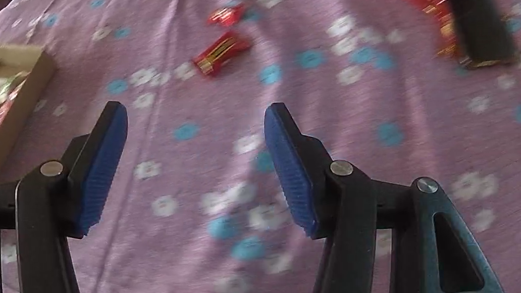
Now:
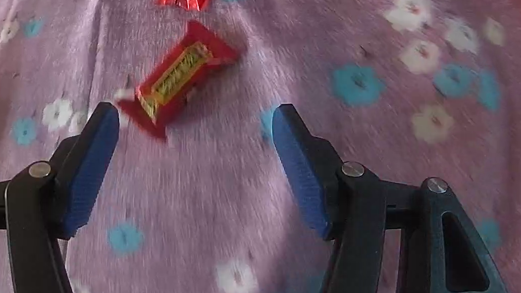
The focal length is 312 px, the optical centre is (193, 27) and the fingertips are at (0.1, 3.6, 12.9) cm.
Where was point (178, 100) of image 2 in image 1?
[220, 62]
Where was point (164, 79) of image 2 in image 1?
[214, 52]
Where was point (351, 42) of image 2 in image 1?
[310, 41]
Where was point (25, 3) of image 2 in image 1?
[113, 18]
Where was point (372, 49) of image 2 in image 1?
[320, 44]
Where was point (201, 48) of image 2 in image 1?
[233, 40]
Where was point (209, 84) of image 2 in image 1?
[236, 57]
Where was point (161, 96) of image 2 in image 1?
[212, 59]
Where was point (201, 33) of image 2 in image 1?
[233, 34]
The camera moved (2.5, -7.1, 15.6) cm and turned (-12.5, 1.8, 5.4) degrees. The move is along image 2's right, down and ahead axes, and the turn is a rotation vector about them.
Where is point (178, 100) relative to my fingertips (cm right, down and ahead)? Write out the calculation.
Same point in image 1: (220, 62)
Lens distortion: small
Corrected for the turn = (220, 62) rotated by (12.5, -1.8, -5.4) degrees = (210, -8)
Parallax in y = -8 - 100 = -108 px
Pixels from centre = -8 - 27 = -35 px
Depth = (focal length × move down - pixels from centre × move ahead) / parallax = (312 × (-7.1) - (-35) × 15.6) / (-108) = (-2215.2 - (-546)) / (-108) = -1669.2 / (-108) = 15.5 cm
Right of the camera = (x - centre x) × depth / focal length = (178 - 193) × 15.5 / 312 = -0.7 cm
Down from the camera = (y - centre y) × depth / focal length = (100 - 27) × 15.5 / 312 = 3.6 cm
From the fingertips = (right, down, depth) - fingertips = (-0.7, 3.6, 15.5) - (0.1, 3.6, 12.9) = (-0.8, 0.0, 2.6) cm
Would the fingertips close on that exact spot? no
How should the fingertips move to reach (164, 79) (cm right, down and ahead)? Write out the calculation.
Same point in image 1: (214, 52)
Lens distortion: small
Corrected for the turn = (214, 52) rotated by (12.5, -1.8, -5.4) degrees = (203, -18)
Parallax in y = -18 - 79 = -97 px
Pixels from centre = -18 - 27 = -45 px
Depth = (focal length × move down - pixels from centre × move ahead) / parallax = (312 × (-7.1) - (-45) × 15.6) / (-97) = (-2215.2 - (-702)) / (-97) = -1513.2 / (-97) = 15.6 cm
Right of the camera = (x - centre x) × depth / focal length = (164 - 193) × 15.6 / 312 = -1.4 cm
Down from the camera = (y - centre y) × depth / focal length = (79 - 27) × 15.6 / 312 = 2.6 cm
From the fingertips = (right, down, depth) - fingertips = (-1.4, 2.6, 15.6) - (0.1, 3.6, 12.9) = (-1.5, -1.0, 2.7) cm
Would the fingertips close on that exact spot? no
